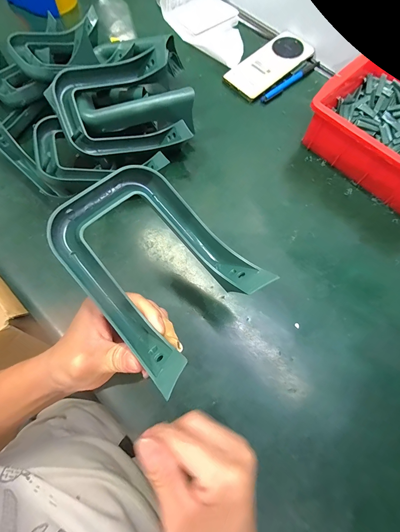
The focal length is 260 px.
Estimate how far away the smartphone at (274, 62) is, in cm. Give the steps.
Opposite edges: (235, 89), (302, 39)
True size across the line of sight ~ 14.9 cm
Size in the image = sqrt((302 - 235)**2 + (89 - 39)**2) = 84 px
Depth = focal length * true size / size in the image = 260 * 14.9 / 84 = 46.1 cm
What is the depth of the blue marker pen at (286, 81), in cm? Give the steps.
Opposite edges: (261, 102), (317, 62)
True size across the line of sight ~ 12.3 cm
Size in the image = sqrt((317 - 261)**2 + (102 - 62)**2) = 69 px
Depth = focal length * true size / size in the image = 260 * 12.3 / 69 = 46.3 cm
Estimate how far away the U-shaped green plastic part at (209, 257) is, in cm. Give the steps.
Opposite edges: (46, 235), (186, 360)
True size across the line of sight ~ 16.2 cm
Size in the image = sqrt((186 - 46)**2 + (360 - 235)**2) = 188 px
Depth = focal length * true size / size in the image = 260 * 16.2 / 188 = 22.4 cm
